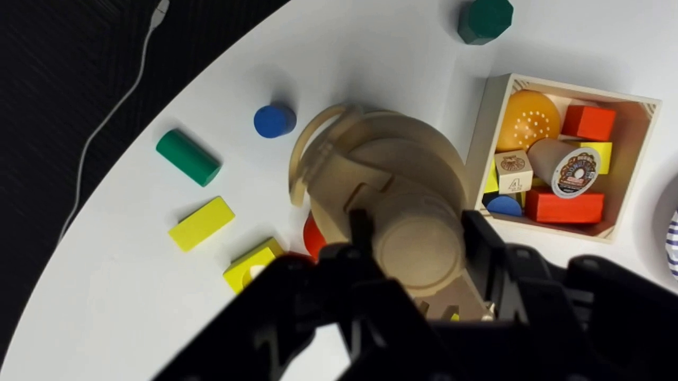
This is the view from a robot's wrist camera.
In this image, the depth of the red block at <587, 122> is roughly 36.3 centimetres.
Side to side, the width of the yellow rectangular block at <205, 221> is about 3.0 centimetres.
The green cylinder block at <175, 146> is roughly 3.0 centimetres across.
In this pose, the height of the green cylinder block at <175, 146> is 3.0 centimetres.
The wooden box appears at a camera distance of 34.4 centimetres.
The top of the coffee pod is 6.4 centimetres above the table.
